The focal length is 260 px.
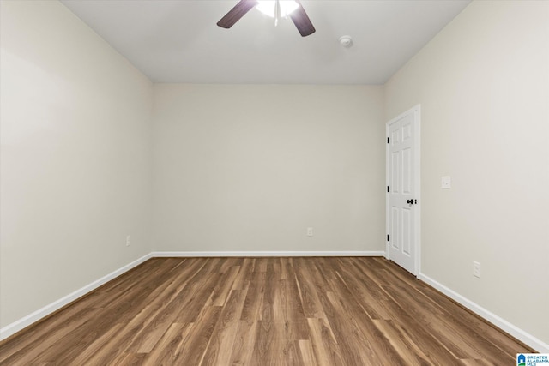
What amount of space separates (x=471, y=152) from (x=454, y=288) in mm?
1309

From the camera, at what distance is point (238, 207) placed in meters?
4.11

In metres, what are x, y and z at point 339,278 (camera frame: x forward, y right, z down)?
(3.06, 0.77, 1.14)

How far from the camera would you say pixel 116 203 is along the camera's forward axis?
316 centimetres

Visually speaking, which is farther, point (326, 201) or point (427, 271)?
point (326, 201)

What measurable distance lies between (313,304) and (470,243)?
1.51 m

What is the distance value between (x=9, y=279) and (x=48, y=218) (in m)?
0.52

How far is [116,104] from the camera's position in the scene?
3.16m

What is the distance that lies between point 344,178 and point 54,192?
11.8 feet

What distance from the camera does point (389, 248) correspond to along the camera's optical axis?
155 inches

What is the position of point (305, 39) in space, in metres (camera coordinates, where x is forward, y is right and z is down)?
(2.85, 0.35, -1.60)

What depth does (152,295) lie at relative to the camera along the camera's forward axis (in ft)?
8.41

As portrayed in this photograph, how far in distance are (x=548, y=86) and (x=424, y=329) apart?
186 cm

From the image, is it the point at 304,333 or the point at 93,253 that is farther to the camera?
the point at 93,253

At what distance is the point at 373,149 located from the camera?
413cm

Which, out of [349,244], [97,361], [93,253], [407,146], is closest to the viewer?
[97,361]

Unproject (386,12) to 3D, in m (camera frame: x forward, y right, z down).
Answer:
(2.43, 1.06, -1.62)

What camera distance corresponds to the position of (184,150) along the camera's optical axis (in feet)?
13.5

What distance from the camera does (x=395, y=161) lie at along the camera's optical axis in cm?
373

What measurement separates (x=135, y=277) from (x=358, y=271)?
110 inches

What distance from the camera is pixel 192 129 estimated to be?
4.12 metres

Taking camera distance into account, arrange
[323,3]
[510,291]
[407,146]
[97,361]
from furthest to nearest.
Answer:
1. [407,146]
2. [323,3]
3. [510,291]
4. [97,361]

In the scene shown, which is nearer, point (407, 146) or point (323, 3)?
point (323, 3)
